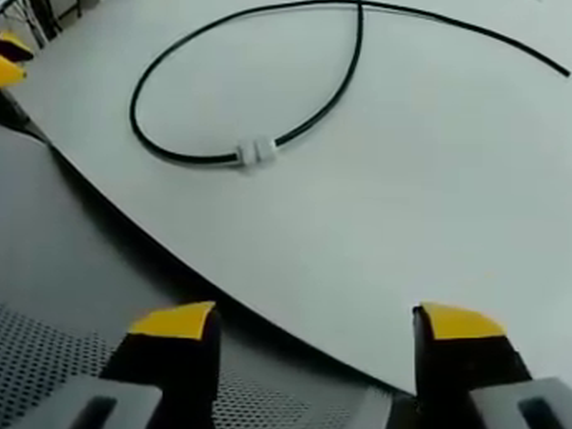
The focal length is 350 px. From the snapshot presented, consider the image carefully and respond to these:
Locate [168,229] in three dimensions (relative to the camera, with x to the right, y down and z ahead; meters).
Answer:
(-0.094, 0.014, 0.271)

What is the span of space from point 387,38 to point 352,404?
1.161 ft

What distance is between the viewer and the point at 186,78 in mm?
357

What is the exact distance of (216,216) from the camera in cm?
27.0

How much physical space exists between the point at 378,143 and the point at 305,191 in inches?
2.92

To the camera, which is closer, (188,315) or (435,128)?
(188,315)

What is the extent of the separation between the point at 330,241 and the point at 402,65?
20.3 centimetres

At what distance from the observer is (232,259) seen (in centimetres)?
25.1

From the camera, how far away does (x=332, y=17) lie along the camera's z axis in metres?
0.376

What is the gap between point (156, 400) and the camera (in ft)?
0.213

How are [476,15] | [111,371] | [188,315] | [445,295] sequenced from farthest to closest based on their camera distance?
[476,15]
[445,295]
[188,315]
[111,371]

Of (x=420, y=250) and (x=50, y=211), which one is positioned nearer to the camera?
(x=420, y=250)

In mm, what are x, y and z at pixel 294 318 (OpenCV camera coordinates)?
(4, 69, 225)

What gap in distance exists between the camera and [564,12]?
339 mm

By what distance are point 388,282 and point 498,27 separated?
354mm

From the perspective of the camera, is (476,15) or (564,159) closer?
(564,159)

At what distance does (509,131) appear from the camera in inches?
10.30

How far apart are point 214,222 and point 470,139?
0.728ft

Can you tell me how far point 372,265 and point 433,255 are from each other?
4.4cm

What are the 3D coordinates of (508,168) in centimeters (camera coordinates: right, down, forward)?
(18.3, -3.3, 24.6)

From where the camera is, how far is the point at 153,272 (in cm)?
26.2

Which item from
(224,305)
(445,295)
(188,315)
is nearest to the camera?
(188,315)

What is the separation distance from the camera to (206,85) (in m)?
0.346
